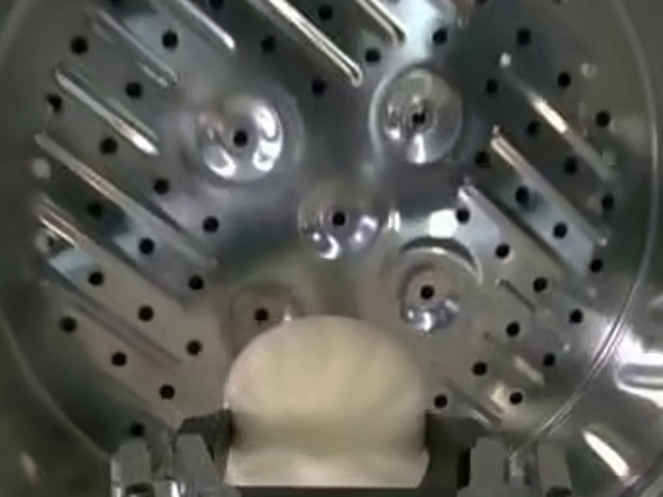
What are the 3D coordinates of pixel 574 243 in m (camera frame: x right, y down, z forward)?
(0.104, -0.002, 0.278)

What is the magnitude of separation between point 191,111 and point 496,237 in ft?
0.443

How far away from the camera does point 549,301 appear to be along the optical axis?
28.1 cm

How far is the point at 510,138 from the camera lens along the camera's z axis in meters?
0.266

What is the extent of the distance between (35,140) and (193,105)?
0.058 m

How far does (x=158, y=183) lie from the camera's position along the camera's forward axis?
9.63 inches

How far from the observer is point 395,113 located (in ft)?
0.836

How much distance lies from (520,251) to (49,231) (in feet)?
0.627

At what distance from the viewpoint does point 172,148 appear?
24.1 centimetres

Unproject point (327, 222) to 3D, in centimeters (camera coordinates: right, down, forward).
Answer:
(-0.2, -1.0, 25.8)

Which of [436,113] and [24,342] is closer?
[24,342]

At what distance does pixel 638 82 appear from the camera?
0.262 m

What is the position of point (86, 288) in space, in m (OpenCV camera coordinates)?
(-0.096, 0.016, 0.243)

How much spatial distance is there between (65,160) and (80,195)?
14mm

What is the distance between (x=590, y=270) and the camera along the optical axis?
281 millimetres

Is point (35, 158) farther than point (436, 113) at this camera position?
No

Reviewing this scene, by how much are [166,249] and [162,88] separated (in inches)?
2.40

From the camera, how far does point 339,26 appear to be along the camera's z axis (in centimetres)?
24.5

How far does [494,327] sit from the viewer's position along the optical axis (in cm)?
27.9

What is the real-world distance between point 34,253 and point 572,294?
22.2 cm
